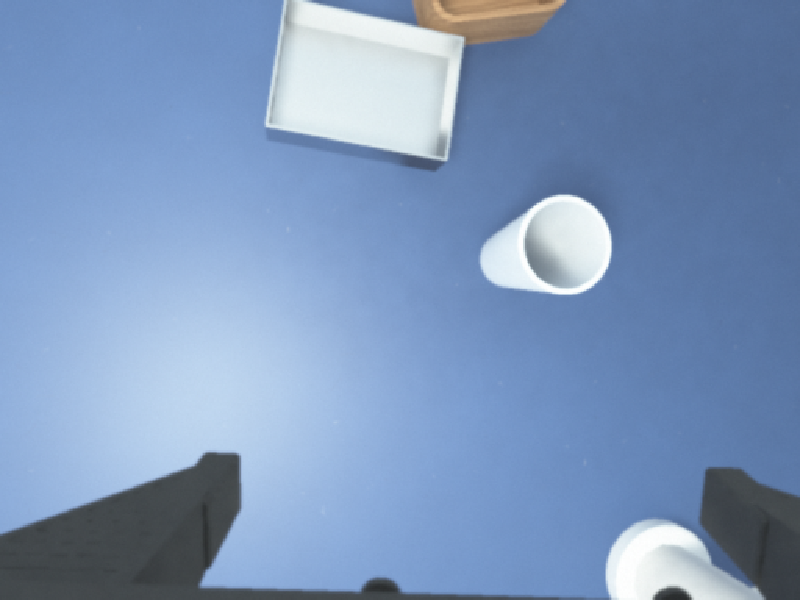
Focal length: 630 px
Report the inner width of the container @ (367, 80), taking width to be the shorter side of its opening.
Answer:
approximately 95mm
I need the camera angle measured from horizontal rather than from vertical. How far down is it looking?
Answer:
approximately 79 degrees
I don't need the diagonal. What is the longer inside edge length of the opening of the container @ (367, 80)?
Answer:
approximately 135mm
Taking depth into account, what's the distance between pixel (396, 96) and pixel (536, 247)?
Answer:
approximately 170mm
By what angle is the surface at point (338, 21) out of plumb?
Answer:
approximately 0 degrees
